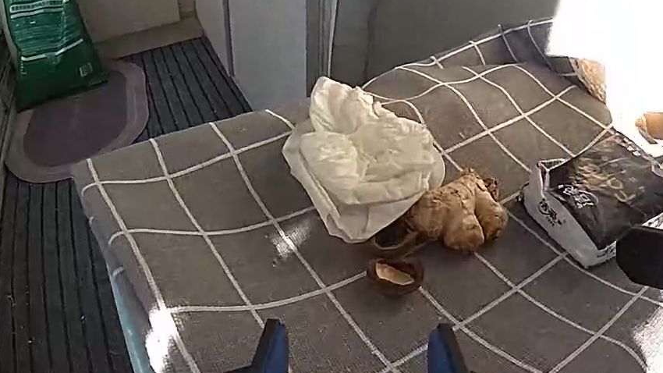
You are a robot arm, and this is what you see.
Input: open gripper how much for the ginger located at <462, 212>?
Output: around 2.9 cm
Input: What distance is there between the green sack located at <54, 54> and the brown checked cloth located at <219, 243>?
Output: around 118.6 cm
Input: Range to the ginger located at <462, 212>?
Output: around 19.4 cm
